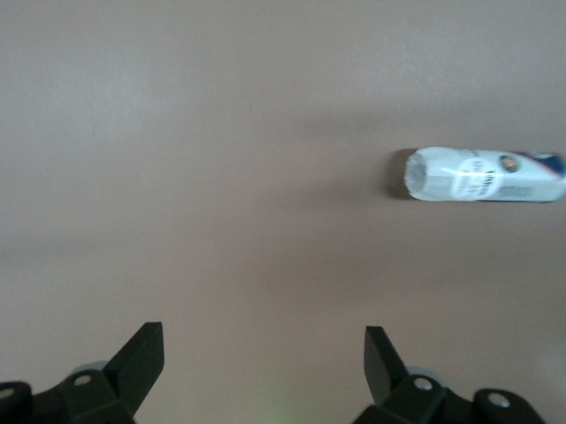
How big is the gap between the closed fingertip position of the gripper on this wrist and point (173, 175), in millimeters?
360

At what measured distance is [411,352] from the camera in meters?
0.612

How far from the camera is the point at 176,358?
21.87 inches

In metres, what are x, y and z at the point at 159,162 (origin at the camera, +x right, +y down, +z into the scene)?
(-0.171, -0.072, 0.465)

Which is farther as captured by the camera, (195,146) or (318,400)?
(318,400)

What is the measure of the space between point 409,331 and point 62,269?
1.847 feet

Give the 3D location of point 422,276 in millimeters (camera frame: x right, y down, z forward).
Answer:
(227, 100, 569)

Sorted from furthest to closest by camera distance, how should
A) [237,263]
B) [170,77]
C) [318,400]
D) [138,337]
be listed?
1. [318,400]
2. [237,263]
3. [170,77]
4. [138,337]

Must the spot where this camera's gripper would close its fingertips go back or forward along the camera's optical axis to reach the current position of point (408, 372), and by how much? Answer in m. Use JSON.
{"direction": "back", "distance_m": 0.047}

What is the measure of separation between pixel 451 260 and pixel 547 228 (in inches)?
6.94

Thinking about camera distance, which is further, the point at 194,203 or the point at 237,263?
the point at 237,263

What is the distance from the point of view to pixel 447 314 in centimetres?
59.9

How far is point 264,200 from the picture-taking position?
1.634ft

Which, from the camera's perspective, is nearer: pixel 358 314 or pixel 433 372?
pixel 358 314

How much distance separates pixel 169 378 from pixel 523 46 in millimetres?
740

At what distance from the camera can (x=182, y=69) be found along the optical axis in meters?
0.435

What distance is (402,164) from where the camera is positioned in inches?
20.09

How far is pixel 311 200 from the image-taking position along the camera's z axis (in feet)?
1.665

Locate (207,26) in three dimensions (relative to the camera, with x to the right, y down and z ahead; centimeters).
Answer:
(-9.8, -23.6, 42.5)

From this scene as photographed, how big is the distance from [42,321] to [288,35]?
54.1 centimetres

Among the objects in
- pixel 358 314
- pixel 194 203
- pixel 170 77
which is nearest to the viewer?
pixel 170 77

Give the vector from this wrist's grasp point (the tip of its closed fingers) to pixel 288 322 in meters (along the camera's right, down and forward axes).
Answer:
(0.015, 0.113, 0.398)

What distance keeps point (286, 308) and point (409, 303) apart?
0.209m

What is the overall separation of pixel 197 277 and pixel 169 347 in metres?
0.132

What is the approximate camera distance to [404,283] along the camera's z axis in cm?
56.9

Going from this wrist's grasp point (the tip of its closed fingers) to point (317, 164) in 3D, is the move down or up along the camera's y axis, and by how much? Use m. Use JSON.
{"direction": "up", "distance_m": 0.136}

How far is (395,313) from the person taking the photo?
0.584 meters
